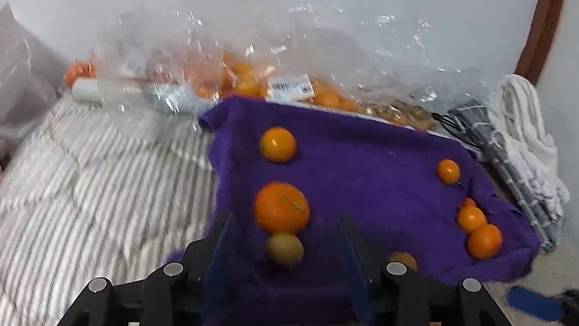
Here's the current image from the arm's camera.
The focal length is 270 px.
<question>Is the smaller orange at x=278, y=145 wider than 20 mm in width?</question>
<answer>yes</answer>
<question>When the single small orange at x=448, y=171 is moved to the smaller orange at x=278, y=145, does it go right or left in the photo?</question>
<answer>left</answer>
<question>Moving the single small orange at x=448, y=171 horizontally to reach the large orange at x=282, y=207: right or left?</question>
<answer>left</answer>
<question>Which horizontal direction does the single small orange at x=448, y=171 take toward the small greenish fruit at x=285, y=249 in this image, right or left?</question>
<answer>left</answer>
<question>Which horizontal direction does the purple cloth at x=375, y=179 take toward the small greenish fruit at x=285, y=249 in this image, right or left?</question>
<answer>left</answer>
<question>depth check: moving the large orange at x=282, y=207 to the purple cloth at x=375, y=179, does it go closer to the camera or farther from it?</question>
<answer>farther</answer>
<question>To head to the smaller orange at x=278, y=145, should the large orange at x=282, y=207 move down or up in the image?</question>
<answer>up</answer>
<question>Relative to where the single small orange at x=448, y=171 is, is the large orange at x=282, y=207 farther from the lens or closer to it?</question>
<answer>closer</answer>
